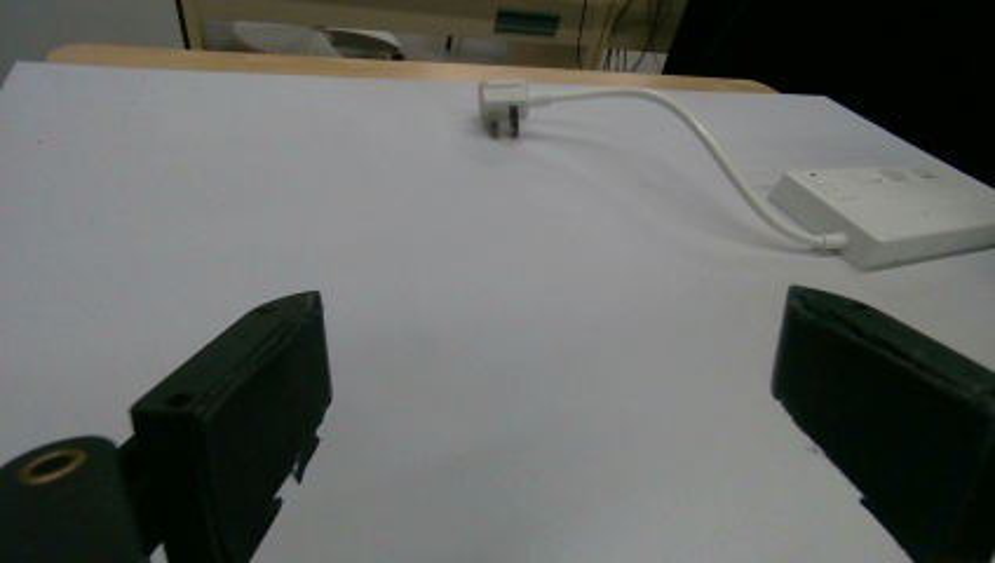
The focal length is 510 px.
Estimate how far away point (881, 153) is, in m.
0.532
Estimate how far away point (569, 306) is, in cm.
24.7
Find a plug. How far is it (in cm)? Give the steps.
Pixel: (503, 92)
Endpoints: (479, 109), (526, 109)
Span in pixels = 526 − 479 = 47 px
Physical span ≈ 3.4 cm
Depth = focal length × physical span / span in pixels = 510 × 3.4 / 47 = 36.9 cm
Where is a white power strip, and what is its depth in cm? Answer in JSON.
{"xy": [914, 212], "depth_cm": 36.3}
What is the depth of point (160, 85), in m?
0.326
